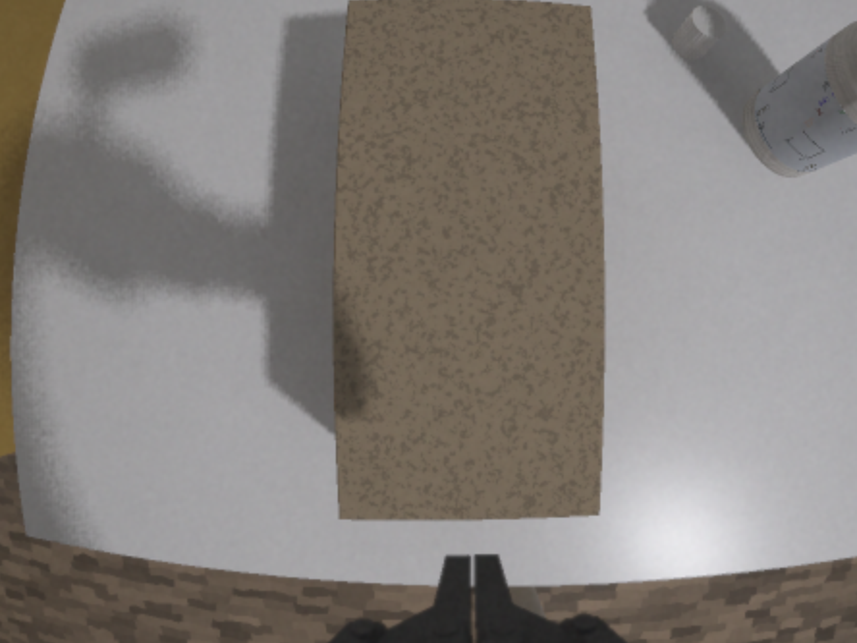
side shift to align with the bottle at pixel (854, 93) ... right by 16.7cm
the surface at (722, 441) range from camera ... 28.5cm
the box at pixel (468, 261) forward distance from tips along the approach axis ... 8.0cm
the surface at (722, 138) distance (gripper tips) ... 27.3cm
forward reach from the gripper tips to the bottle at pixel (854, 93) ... 9.7cm
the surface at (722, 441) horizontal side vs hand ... right
